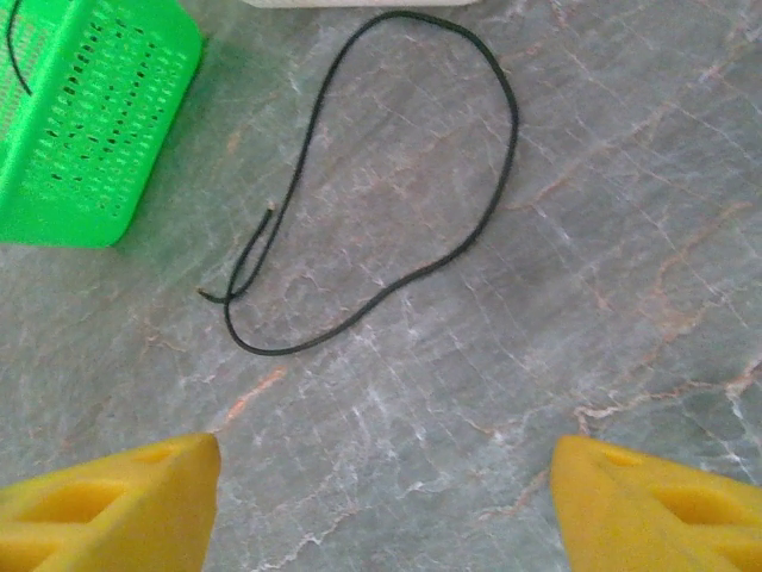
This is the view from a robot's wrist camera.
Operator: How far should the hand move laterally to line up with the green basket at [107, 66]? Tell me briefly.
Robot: That's 7 in to the left.
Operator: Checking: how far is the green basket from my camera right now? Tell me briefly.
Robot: I'd estimate 12 in.
